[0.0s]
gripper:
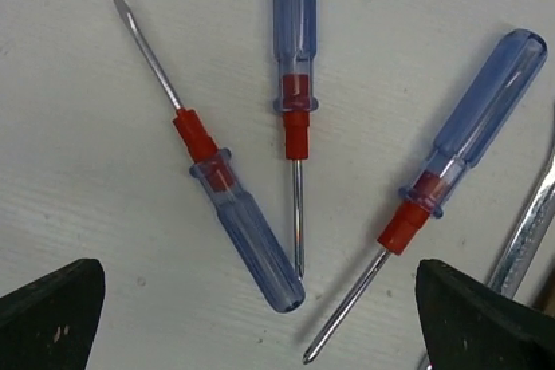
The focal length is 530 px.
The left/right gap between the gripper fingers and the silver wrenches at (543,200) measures 13.9 centimetres right.
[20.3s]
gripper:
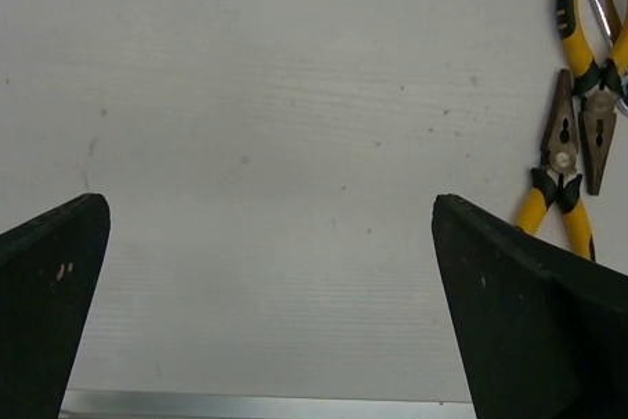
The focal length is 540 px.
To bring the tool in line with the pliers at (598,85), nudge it right.
